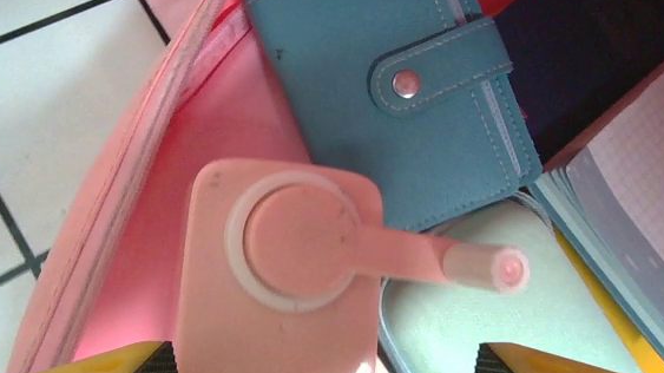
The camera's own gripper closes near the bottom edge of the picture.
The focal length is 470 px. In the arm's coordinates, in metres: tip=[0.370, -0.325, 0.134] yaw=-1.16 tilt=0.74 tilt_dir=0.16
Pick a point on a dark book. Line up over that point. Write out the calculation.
Dark book: pixel (599, 21)
Where the gripper would land: (261, 337)
Error right in the picture ≈ 0.143 m
Error up in the picture ≈ 0.141 m
Picture right, in the arm's axes = (cos(yaw), sin(yaw)) = (cos(-1.16), sin(-1.16)) = (0.399, -0.917)
Picture up, in the arm's axes = (-sin(yaw), cos(yaw)) = (0.917, 0.399)
Move = error right · picture right + error up · picture up = 0.143 · (0.399, -0.917) + 0.141 · (0.917, 0.399) = (0.186, -0.075) m
Goal = tip + move = (0.370, -0.325) + (0.186, -0.075) = (0.556, -0.400) m
Length of the move = √(0.186² + (-0.075)²) = 0.201 m
Lined up before moving (within 0.02 m)? 0.201 ≥ 0.02, so no
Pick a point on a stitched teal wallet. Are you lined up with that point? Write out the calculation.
Stitched teal wallet: pixel (385, 53)
Where the gripper would land: (261, 337)
Error right in the picture ≈ 0.030 m
Error up in the picture ≈ 0.097 m
Picture right, in the arm's axes = (cos(yaw), sin(yaw)) = (cos(-1.16), sin(-1.16)) = (0.399, -0.917)
Picture up, in the arm's axes = (-sin(yaw), cos(yaw)) = (0.917, 0.399)
Move = error right · picture right + error up · picture up = 0.030 · (0.399, -0.917) + 0.097 · (0.917, 0.399) = (0.101, 0.011) m
Goal = tip + move = (0.370, -0.325) + (0.101, 0.011) = (0.471, -0.314) m
Length of the move = √(0.101² + 0.011²) = 0.102 m
Lined up (within 0.02 m)? 0.102 ≥ 0.02, so no
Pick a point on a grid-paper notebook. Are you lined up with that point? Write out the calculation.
Grid-paper notebook: pixel (623, 201)
Where the gripper would land: (261, 337)
Error right in the picture ≈ 0.129 m
Error up in the picture ≈ 0.053 m
Picture right, in the arm's axes = (cos(yaw), sin(yaw)) = (cos(-1.16), sin(-1.16)) = (0.399, -0.917)
Picture up, in the arm's axes = (-sin(yaw), cos(yaw)) = (0.917, 0.399)
Move = error right · picture right + error up · picture up = 0.129 · (0.399, -0.917) + 0.053 · (0.917, 0.399) = (0.100, -0.097) m
Goal = tip + move = (0.370, -0.325) + (0.100, -0.097) = (0.470, -0.422) m
Length of the move = √(0.100² + (-0.097)²) = 0.139 m
Lined up (within 0.02 m)? 0.139 ≥ 0.02, so no
